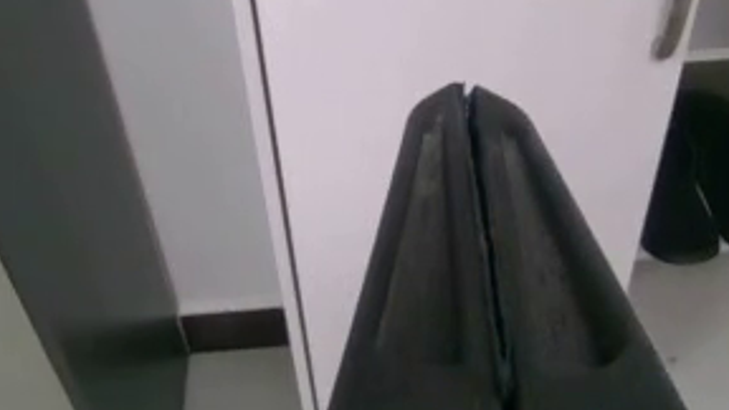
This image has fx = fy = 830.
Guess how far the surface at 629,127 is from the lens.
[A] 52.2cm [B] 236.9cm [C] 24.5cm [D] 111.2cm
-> A
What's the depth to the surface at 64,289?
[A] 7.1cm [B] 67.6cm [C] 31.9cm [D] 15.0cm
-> B
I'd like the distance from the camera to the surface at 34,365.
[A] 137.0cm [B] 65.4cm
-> B
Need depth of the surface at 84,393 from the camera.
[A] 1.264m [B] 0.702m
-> B
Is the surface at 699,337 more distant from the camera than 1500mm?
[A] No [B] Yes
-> A
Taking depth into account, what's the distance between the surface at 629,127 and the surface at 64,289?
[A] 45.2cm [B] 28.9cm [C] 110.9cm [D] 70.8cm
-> A
